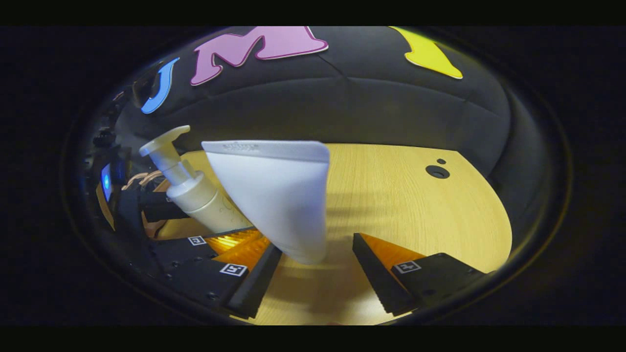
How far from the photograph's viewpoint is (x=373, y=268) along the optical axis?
0.285 feet

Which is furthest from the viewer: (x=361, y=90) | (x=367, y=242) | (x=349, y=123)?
(x=349, y=123)

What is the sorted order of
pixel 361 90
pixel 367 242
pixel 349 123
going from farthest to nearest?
pixel 349 123
pixel 361 90
pixel 367 242

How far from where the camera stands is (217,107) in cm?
28.8

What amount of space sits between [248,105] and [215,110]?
5.01 inches

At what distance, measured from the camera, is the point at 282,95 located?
268 mm

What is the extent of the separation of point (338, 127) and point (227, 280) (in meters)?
0.38

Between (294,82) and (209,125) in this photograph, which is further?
(209,125)

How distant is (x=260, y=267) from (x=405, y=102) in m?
0.39

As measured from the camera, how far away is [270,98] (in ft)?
0.90

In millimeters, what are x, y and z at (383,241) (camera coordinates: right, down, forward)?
(65, 57, 118)

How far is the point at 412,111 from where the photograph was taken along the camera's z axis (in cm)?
22.9

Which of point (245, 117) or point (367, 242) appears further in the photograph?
point (245, 117)

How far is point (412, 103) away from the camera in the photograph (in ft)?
0.69

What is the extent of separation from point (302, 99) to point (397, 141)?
10.71 inches

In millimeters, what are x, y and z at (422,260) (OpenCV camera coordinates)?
(76, 57, 66)

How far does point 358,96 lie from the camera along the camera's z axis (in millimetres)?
244

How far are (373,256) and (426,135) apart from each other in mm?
386

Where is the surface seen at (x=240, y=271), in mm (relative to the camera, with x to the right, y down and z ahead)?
(-45, 58, 67)

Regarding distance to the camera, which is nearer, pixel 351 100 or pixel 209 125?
pixel 351 100

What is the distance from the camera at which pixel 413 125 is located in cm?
26.8

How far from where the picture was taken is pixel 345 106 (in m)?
0.28

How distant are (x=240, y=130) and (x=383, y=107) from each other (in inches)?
15.63
